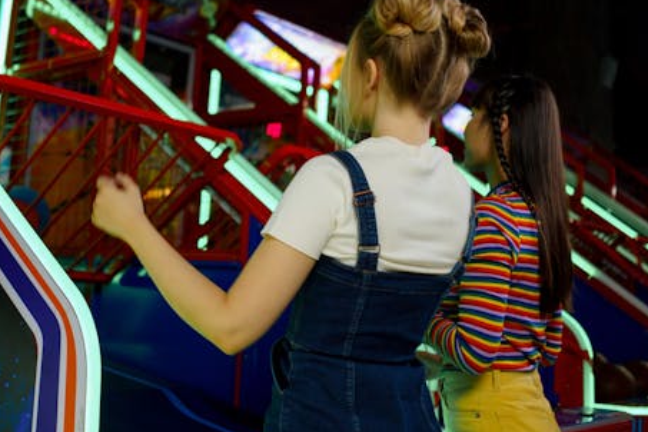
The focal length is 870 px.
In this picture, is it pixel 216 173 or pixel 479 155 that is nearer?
pixel 479 155

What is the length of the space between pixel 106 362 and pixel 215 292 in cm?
306

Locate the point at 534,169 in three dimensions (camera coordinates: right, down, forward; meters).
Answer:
(0.47, -0.10, 1.97)

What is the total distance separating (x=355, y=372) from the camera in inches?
49.7

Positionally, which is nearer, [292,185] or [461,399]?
[292,185]

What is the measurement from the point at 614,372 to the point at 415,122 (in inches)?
106

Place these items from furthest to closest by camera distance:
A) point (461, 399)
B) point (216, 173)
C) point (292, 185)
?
point (216, 173), point (461, 399), point (292, 185)

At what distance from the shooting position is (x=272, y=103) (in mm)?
7066

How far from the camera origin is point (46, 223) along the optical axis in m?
3.99

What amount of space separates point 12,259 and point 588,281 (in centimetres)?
375

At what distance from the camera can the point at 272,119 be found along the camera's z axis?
6.83m

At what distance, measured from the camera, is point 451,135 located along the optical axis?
8.71 m

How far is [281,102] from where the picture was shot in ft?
23.0

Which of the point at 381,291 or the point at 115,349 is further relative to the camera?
the point at 115,349

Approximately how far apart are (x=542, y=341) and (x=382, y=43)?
93cm

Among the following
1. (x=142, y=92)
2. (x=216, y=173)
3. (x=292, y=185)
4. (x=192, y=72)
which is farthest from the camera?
(x=192, y=72)

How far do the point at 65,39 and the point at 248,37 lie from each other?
216 centimetres

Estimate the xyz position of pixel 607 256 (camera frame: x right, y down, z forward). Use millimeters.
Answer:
(1882, 268, 5956)

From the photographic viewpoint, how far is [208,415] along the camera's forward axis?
3542 millimetres

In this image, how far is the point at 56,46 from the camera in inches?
237

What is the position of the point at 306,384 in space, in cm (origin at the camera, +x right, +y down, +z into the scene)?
(-3, 24, 126)

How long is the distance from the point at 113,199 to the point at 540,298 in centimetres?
106

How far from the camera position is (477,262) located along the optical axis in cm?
186
